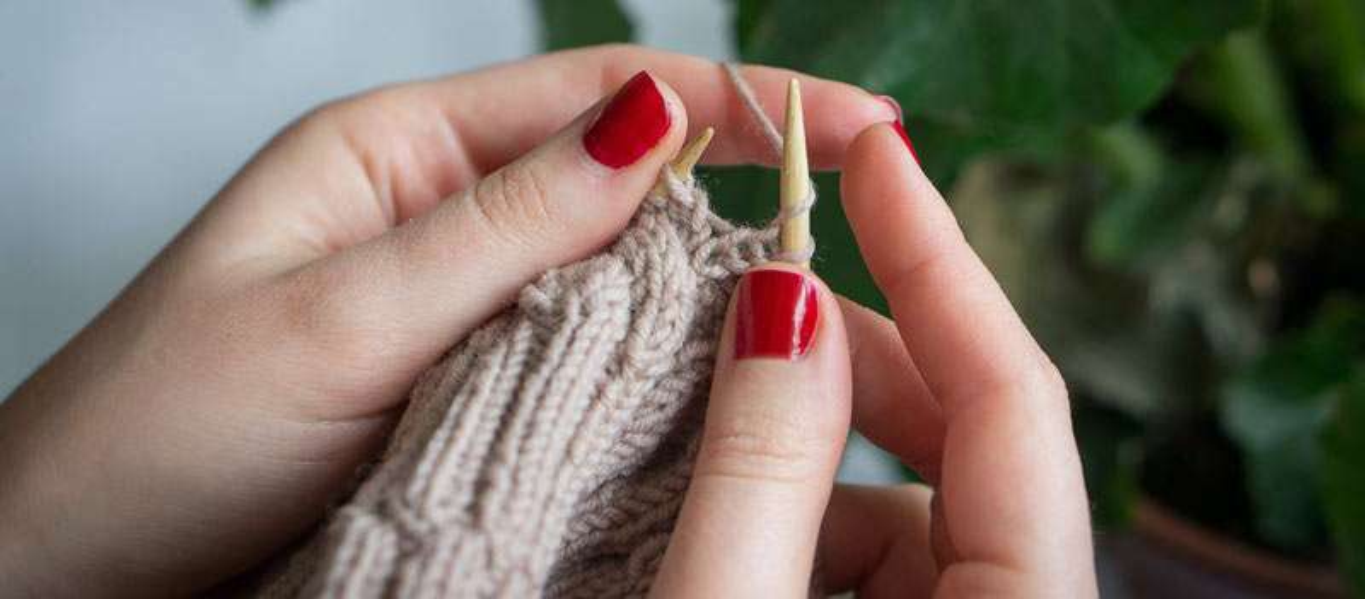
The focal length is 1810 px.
1. i need the depth for the knitting needle at 794,180
Give it in centimeters. Use a full sentence.
From the look of it, the knitting needle at 794,180 is 26 cm from the camera.
